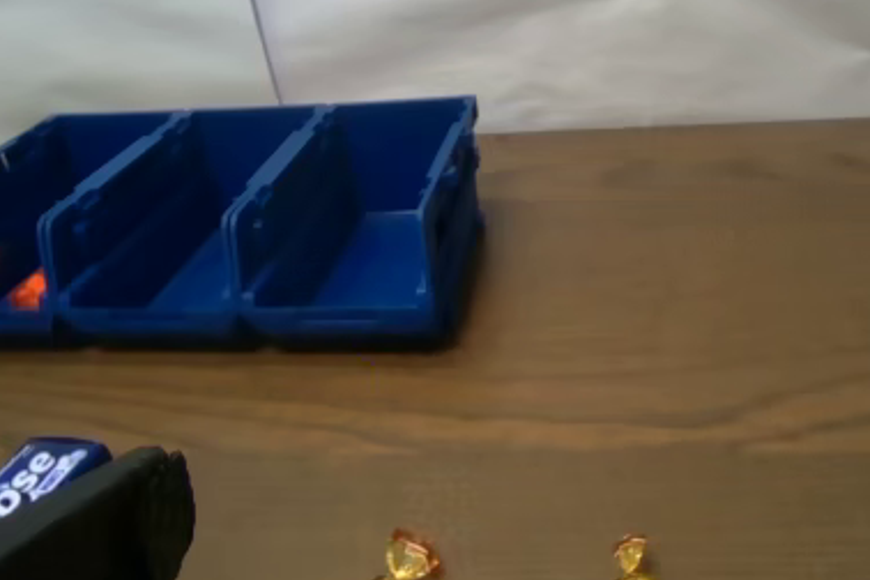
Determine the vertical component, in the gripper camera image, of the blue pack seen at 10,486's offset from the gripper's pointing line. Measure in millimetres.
In the tool frame, the blue pack seen at 10,486's up/down displacement from the approach line is 158 millimetres down.
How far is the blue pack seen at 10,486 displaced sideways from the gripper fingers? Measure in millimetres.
For the fingers to line up with the blue pack seen at 10,486, the hand should shift 216 millimetres left.
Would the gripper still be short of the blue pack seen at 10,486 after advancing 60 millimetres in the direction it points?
Yes.
